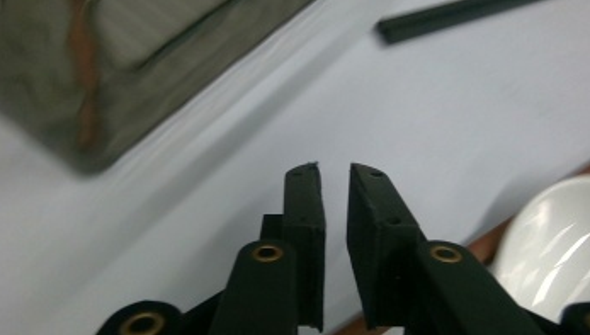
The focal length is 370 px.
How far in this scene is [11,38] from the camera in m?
0.09

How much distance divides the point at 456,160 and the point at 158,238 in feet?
0.38

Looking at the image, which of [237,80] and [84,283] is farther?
[237,80]

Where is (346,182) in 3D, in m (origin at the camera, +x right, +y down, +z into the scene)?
(0.019, 0.006, 0.138)

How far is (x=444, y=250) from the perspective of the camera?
6.3 centimetres

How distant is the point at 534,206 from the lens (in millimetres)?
118

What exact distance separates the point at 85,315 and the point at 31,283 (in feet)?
0.08

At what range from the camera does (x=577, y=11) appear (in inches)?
6.88

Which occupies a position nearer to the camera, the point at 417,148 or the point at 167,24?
the point at 417,148

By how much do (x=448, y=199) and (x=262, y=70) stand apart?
0.306 ft

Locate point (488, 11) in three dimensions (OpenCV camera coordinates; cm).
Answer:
(9.3, -7.5, 17.5)

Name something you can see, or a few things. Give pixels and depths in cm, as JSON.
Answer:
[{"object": "white spoon", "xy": [587, 240], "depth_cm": 11.8}]

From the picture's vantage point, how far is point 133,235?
131mm

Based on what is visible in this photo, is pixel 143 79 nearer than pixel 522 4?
Yes

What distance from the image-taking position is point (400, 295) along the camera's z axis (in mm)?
67

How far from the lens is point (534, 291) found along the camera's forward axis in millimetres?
113

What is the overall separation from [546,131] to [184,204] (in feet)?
0.48

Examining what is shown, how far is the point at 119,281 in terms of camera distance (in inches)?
4.89
